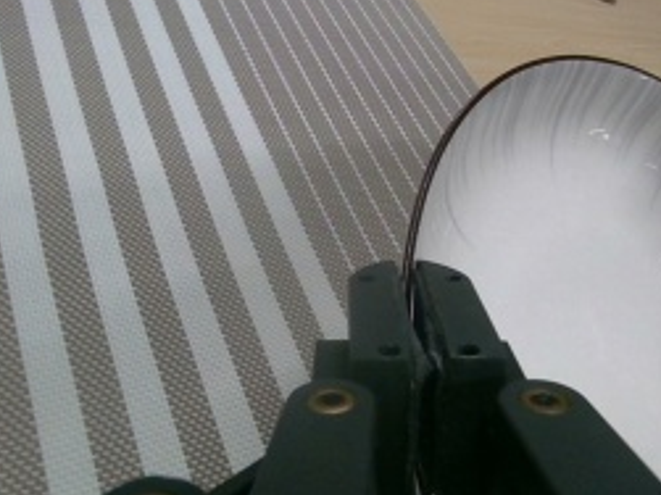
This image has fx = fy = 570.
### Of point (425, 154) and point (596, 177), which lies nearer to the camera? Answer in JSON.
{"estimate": "point (596, 177)"}

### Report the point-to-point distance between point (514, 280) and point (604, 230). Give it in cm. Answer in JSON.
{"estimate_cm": 4.3}

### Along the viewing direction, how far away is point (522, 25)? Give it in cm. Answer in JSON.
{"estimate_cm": 41.8}

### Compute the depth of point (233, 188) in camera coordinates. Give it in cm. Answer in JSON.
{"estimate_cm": 22.5}

